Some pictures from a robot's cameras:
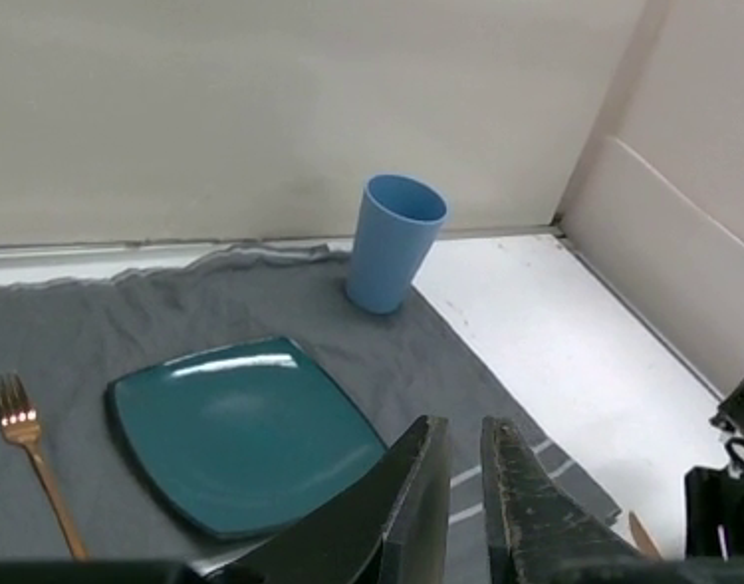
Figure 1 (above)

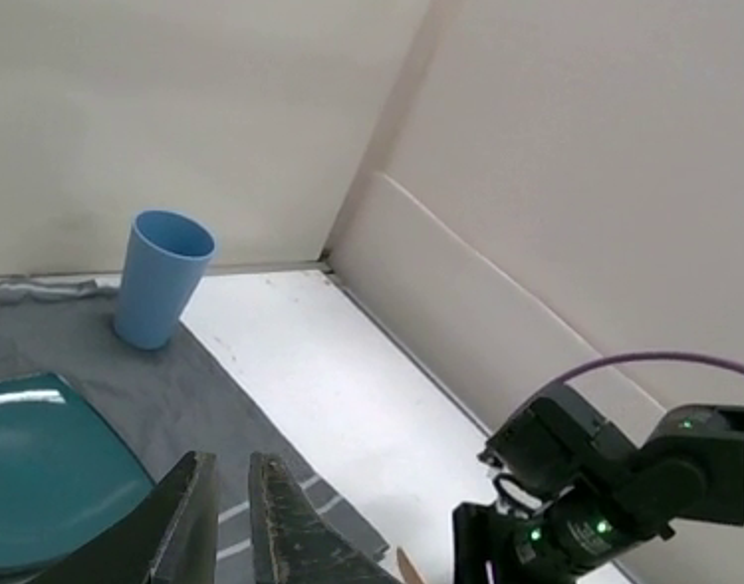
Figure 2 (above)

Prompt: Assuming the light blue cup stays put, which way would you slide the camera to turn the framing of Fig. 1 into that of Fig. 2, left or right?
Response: Right.

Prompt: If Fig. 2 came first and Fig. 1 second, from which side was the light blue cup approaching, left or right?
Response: Left.

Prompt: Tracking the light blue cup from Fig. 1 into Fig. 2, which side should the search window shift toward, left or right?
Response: Left.

